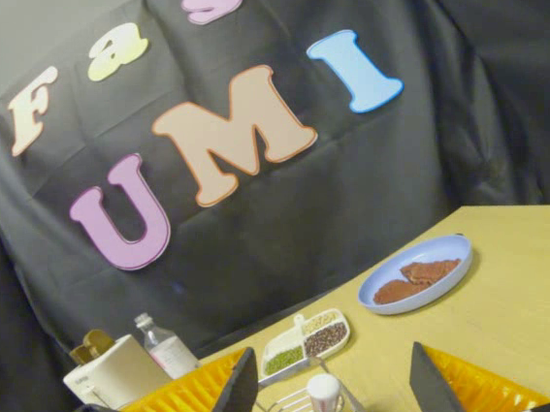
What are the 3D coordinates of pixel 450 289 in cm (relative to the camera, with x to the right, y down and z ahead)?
(22.8, 12.6, 35.9)

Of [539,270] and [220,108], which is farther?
[220,108]

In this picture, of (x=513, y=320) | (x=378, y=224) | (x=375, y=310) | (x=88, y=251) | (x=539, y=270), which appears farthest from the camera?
(x=88, y=251)

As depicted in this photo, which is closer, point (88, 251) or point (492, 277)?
point (492, 277)

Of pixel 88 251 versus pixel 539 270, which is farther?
pixel 88 251

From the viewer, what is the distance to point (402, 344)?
0.314 m

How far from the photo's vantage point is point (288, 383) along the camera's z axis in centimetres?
35.9

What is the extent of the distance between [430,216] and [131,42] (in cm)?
113.4

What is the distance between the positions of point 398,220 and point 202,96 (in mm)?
657

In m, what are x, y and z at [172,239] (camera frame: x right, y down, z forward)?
(-0.287, 0.101, 0.843)

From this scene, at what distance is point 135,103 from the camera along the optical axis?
853 mm

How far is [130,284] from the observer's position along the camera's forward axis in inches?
33.63

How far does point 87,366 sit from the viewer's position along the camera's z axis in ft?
1.339

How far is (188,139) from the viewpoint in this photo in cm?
83.5

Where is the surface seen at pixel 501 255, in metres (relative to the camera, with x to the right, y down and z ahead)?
(0.322, 0.078, 0.368)

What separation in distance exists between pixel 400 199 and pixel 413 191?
42 millimetres

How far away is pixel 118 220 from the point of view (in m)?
0.858

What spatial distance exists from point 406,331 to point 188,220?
2.133 feet

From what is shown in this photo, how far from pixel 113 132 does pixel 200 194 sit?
0.375 metres

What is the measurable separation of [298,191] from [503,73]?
0.719m

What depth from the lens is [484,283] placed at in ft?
1.081

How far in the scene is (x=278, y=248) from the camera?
32.30 inches

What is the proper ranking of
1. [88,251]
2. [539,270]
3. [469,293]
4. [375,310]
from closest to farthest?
1. [539,270]
2. [469,293]
3. [375,310]
4. [88,251]
